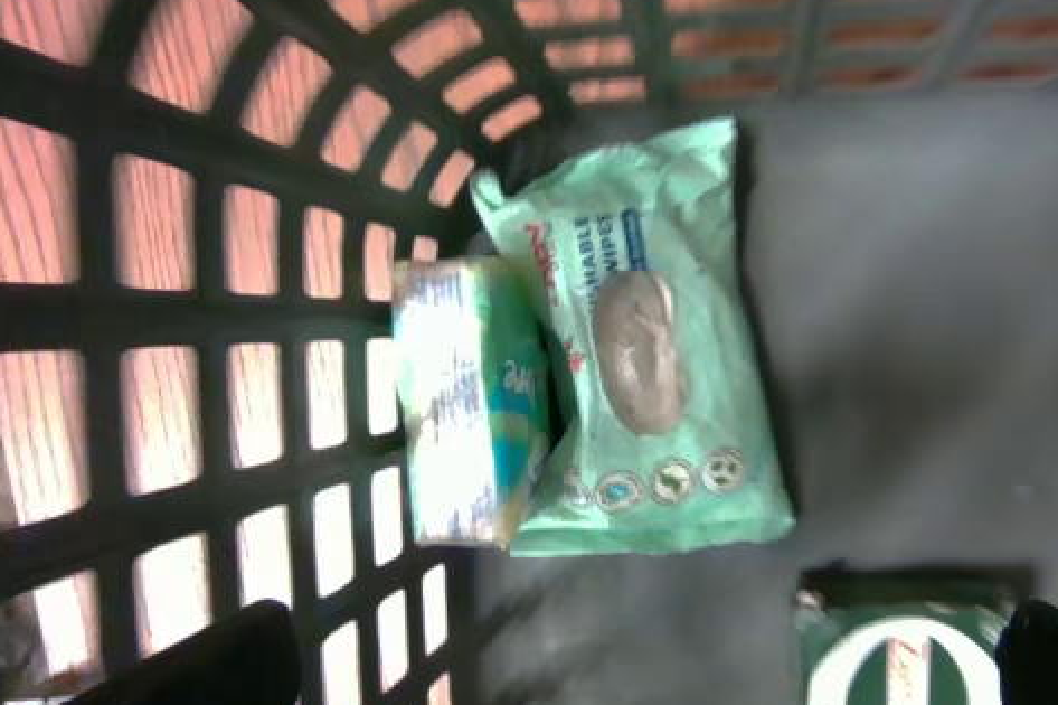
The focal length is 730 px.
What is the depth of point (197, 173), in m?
0.132
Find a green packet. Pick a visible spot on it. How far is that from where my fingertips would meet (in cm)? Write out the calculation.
Where the fingertips would meet: pixel (631, 645), depth ≈ 9.5 cm
Green packet: pixel (658, 484), depth ≈ 20.7 cm
Ahead = object depth - fingertip depth = 20.7 - 9.5 = 11.2 cm
Right of the fingertips ≈ 0.6 cm
Down from the fingertips ≈ -0.7 cm
Total distance = √(ahead² + right² + down²) = √(11.2² + 0.6² + (-0.7)²) = 11.2 cm
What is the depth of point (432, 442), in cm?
18.7
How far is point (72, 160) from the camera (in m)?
0.109
